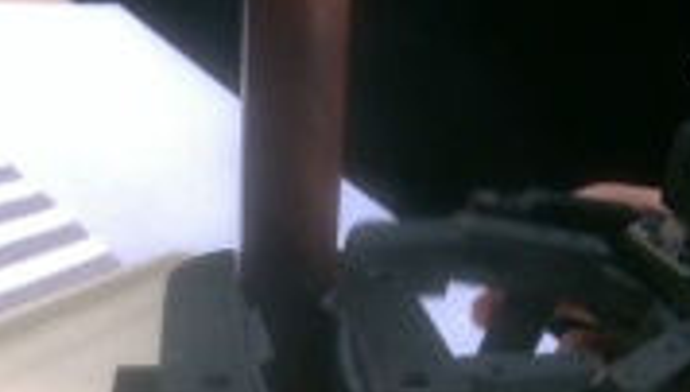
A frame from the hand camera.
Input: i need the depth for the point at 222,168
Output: 50.7 cm
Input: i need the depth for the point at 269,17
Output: 8.1 cm
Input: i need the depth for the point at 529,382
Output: 19.9 cm
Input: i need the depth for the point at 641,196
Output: 32.3 cm
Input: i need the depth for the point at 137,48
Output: 58.6 cm
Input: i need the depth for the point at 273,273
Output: 8.5 cm
